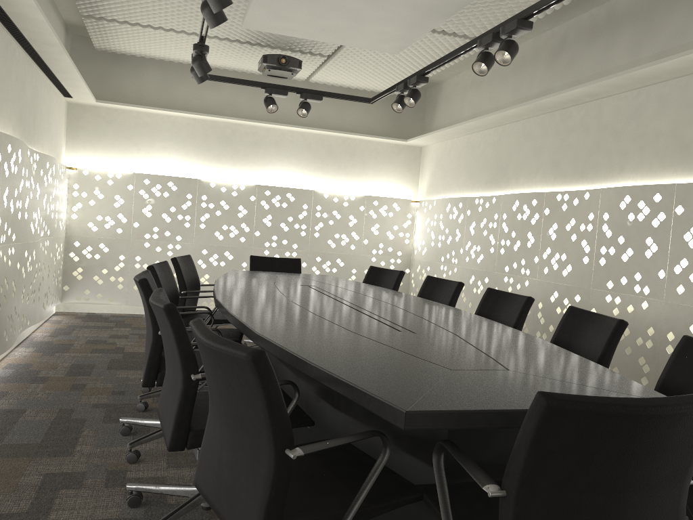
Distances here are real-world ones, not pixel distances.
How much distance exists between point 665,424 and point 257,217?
539cm

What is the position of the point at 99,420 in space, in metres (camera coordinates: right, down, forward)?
(-1.20, 0.78, 2.90)

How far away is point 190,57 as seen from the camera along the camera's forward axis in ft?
18.3

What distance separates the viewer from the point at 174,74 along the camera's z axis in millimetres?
6020

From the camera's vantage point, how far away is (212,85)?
20.1 feet

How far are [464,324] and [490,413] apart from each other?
126 cm

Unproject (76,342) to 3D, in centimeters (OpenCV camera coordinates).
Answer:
(-205, 63, 455)

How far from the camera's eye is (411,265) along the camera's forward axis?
6.75 metres

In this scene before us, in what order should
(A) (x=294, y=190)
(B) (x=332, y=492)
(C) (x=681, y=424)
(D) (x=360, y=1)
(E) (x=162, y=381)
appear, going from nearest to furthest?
(C) (x=681, y=424) → (B) (x=332, y=492) → (E) (x=162, y=381) → (D) (x=360, y=1) → (A) (x=294, y=190)

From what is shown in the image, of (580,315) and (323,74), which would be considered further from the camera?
(323,74)

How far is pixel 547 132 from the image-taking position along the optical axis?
15.0ft

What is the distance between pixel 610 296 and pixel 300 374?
235 centimetres

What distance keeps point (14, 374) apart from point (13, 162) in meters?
1.27

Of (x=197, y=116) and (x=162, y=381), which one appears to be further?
(x=197, y=116)

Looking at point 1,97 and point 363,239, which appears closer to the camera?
point 1,97

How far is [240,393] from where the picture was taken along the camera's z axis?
130 centimetres

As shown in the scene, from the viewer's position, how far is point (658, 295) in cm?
338

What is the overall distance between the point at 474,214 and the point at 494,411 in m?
4.33

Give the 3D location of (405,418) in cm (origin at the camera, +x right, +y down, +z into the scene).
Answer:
(12, 32, 121)

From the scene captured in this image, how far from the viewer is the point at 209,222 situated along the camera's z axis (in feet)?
19.9

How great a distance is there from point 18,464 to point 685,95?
12.3 ft

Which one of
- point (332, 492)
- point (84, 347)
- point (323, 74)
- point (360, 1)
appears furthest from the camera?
point (323, 74)

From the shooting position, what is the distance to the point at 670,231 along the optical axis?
332cm
